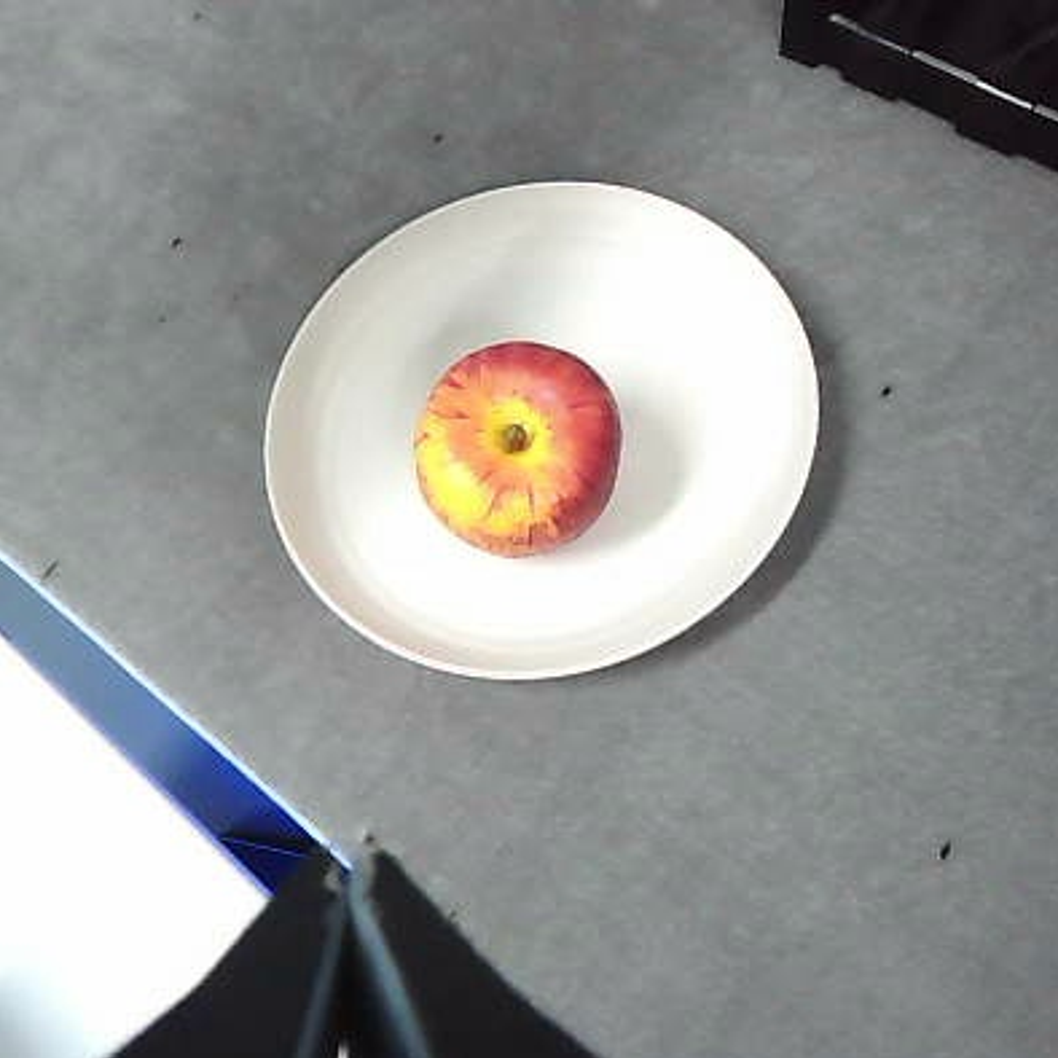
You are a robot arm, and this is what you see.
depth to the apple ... 40 cm
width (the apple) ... 7 cm
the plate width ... 20 cm
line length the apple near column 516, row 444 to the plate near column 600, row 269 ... 12 cm
